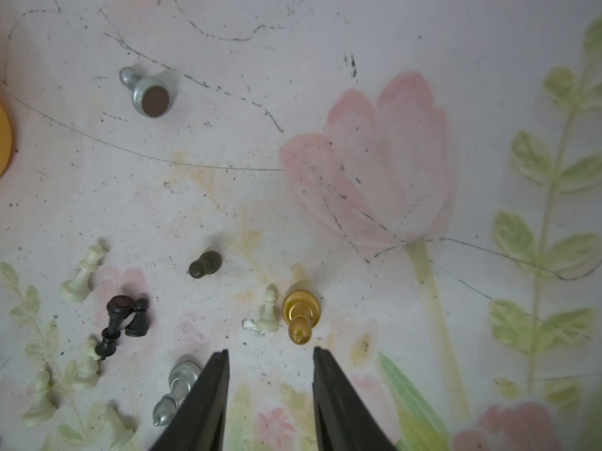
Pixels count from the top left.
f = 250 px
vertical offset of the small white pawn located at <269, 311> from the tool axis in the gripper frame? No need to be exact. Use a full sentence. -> The gripper's vertical error to the small white pawn located at <269, 311>, expressed in its own frame, is 0.04 m down.
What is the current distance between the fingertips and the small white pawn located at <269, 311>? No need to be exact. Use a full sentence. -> The distance from the fingertips to the small white pawn located at <269, 311> is 0.08 m.
